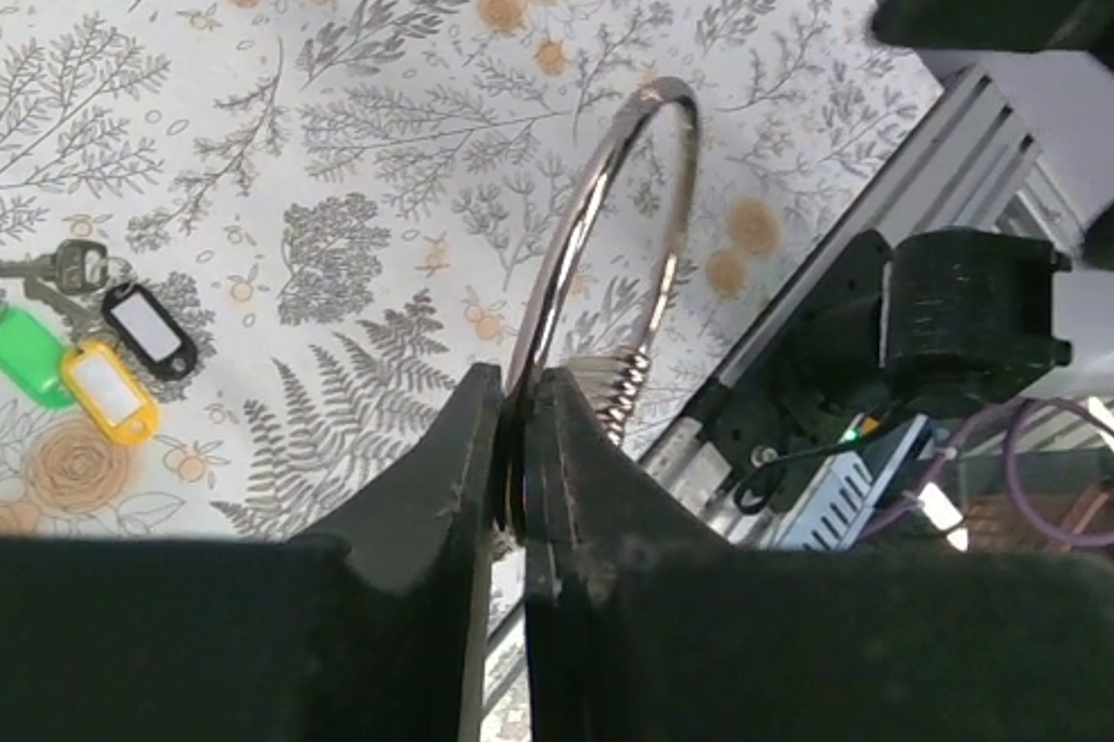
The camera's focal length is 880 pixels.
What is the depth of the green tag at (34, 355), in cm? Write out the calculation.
True size ≈ 2.3 cm
Edges: (11, 380), (53, 336)
Size in pixels = √((53 - 11)² + (380 - 336)²) = 61 px
Depth = focal length · true size / size in pixels = 880 · 2.3 / 61 = 33.2 cm
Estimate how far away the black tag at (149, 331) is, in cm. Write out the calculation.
True size ≈ 4.9 cm
Edges: (111, 287), (187, 374)
Size in pixels = √((187 - 111)² + (374 - 287)²) = 116 px
Depth = focal length · true size / size in pixels = 880 · 4.9 / 116 = 37.2 cm
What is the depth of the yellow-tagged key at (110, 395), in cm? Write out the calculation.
True size ≈ 4.7 cm
Edges: (72, 350), (147, 438)
Size in pixels = √((147 - 72)² + (438 - 350)²) = 116 px
Depth = focal length · true size / size in pixels = 880 · 4.7 / 116 = 35.7 cm
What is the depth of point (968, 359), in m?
0.408
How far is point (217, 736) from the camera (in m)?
0.029
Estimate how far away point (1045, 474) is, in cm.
59.4
